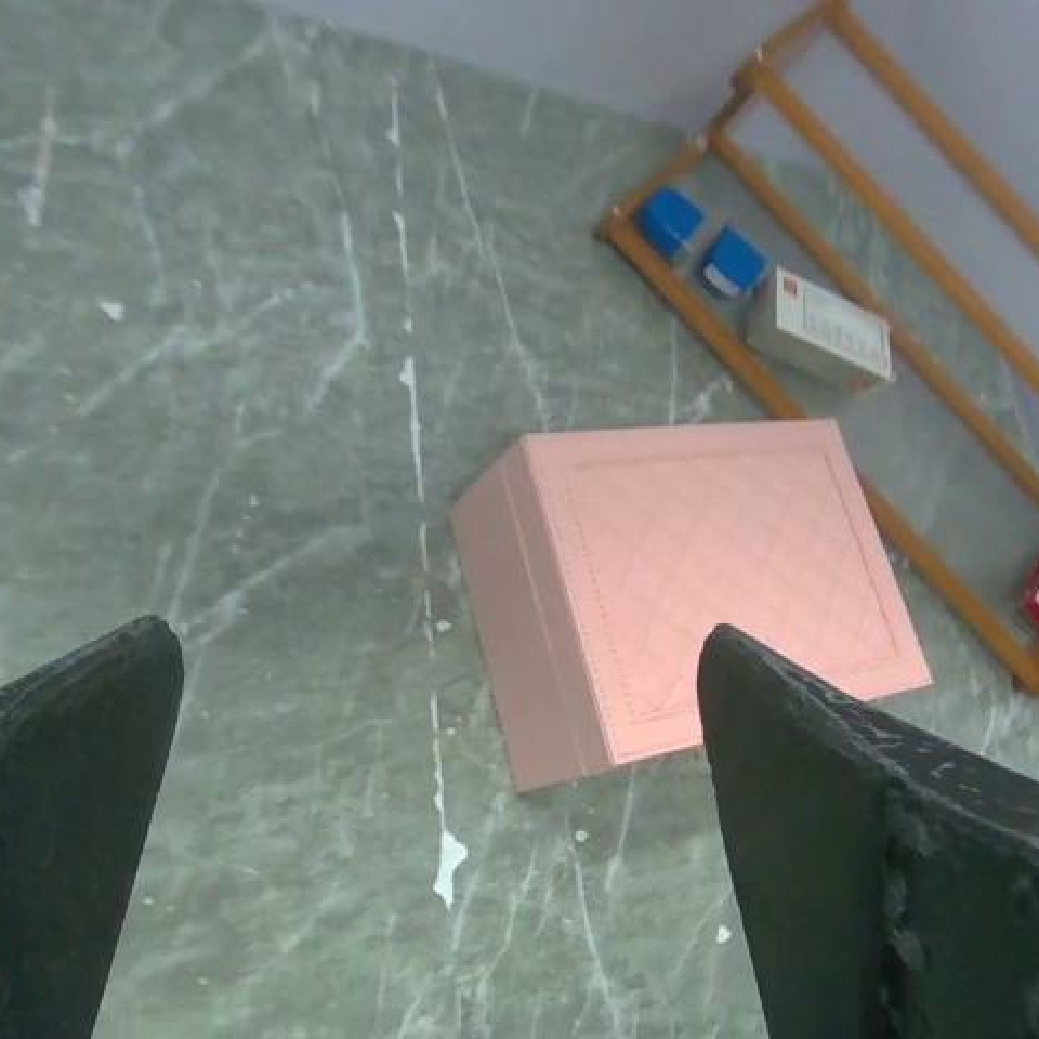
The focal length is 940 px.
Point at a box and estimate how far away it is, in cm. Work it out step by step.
Pixel: (812, 330)
Edge pixels: (808, 371), (840, 298)
Span in pixels = √((840 - 808)² + (371 - 298)²) = 80 px
Actual span ≈ 6.2 cm
Distance from the camera = focal length · actual span / span in pixels = 940 · 6.2 / 80 = 72.8 cm
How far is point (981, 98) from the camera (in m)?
0.80
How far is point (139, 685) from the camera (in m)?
0.13
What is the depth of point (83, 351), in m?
0.51
